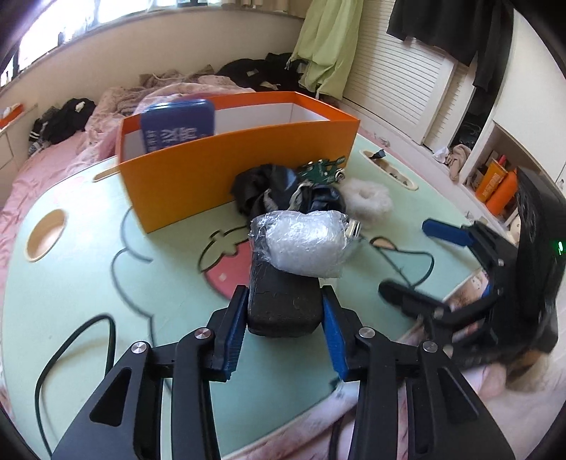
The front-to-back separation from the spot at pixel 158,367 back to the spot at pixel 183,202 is 11 cm.
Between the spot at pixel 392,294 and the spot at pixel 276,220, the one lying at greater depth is the spot at pixel 392,294.
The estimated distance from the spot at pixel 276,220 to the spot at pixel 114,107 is 116 cm.
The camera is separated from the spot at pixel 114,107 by 68 cm.
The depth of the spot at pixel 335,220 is 11 cm.
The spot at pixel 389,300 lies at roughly 15 cm from the camera.
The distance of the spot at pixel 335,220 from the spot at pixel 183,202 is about 12 cm.
